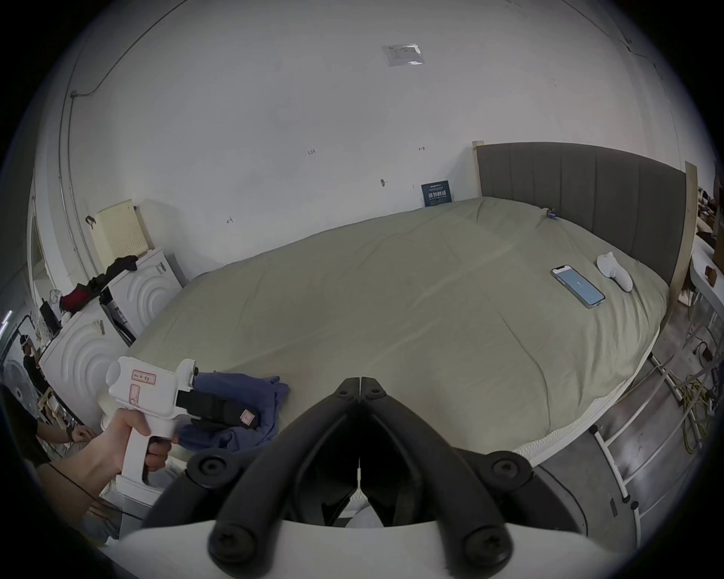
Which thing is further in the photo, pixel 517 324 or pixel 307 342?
pixel 307 342

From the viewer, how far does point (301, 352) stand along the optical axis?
383mm

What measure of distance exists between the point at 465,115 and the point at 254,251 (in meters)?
1.577

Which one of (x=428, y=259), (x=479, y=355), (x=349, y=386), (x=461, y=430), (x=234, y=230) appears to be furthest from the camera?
(x=234, y=230)

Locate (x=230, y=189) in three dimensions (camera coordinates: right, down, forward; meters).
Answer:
(-0.800, -0.611, 1.058)

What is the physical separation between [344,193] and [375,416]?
4.000 ft

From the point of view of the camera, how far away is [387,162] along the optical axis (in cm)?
105.5

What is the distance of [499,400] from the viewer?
214 mm

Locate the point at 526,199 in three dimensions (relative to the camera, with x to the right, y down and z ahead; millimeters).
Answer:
(690, -380, 675)

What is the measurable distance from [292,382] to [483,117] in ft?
5.201

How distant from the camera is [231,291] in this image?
2.482ft

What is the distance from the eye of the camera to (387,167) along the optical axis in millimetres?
1068

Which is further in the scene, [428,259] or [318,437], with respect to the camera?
[428,259]

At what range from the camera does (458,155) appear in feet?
3.366

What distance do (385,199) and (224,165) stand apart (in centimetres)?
100.8

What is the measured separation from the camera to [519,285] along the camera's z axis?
36.9cm

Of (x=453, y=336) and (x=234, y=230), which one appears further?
(x=234, y=230)

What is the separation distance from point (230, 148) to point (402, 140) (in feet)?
3.280

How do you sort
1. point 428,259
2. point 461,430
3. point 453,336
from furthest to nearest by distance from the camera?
point 428,259, point 453,336, point 461,430

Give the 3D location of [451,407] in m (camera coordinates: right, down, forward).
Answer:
(0.113, 0.150, 0.232)

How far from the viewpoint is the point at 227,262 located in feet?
4.238

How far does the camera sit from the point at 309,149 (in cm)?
99.3

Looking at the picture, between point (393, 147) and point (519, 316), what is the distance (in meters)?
1.095
